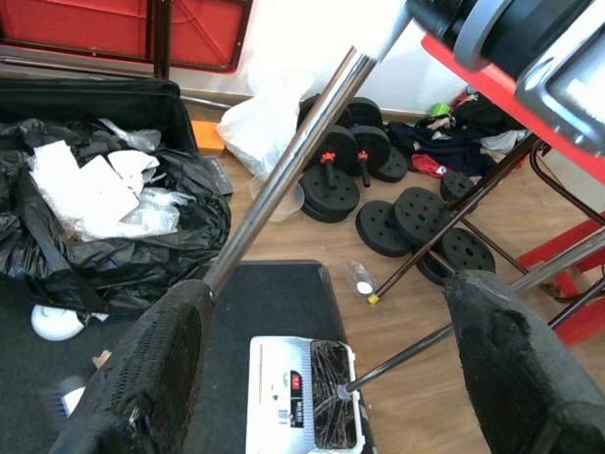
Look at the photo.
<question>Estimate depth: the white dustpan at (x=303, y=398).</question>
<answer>81.0 cm</answer>
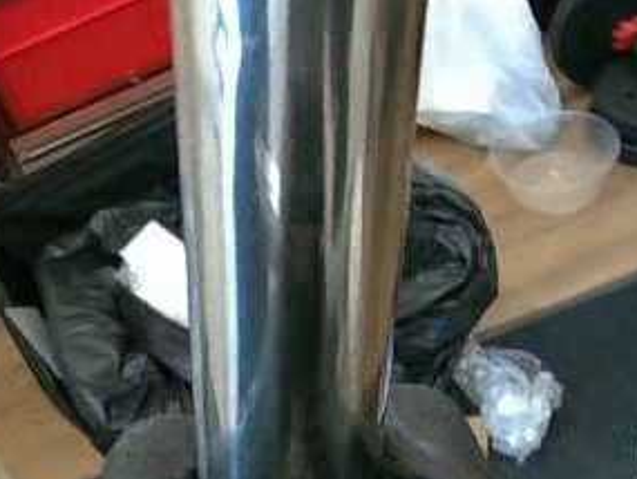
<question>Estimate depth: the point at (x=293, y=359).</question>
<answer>6.8 cm</answer>
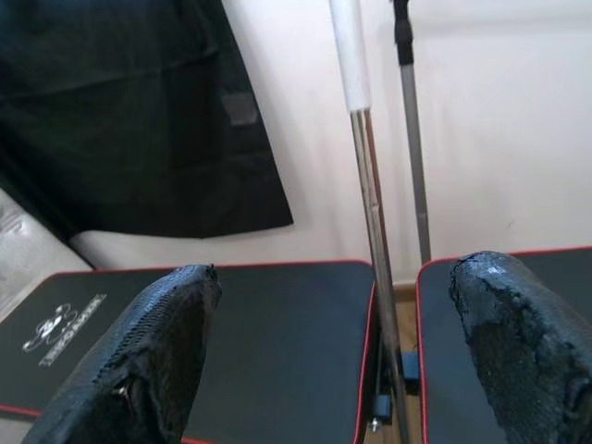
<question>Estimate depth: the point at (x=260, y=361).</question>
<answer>45.3 cm</answer>
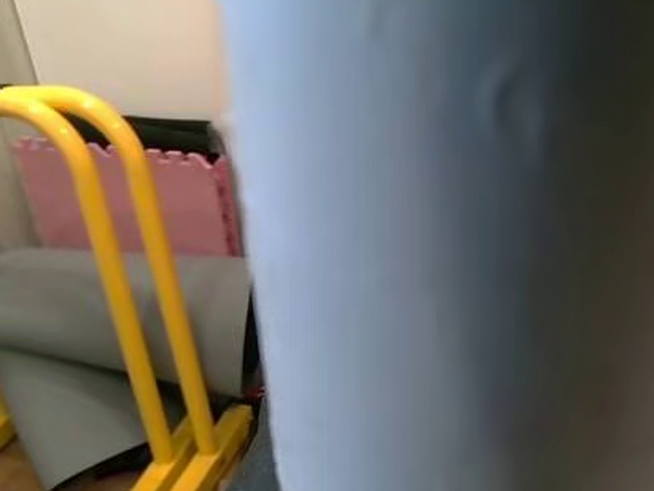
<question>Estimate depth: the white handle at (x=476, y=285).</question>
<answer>5.7 cm</answer>
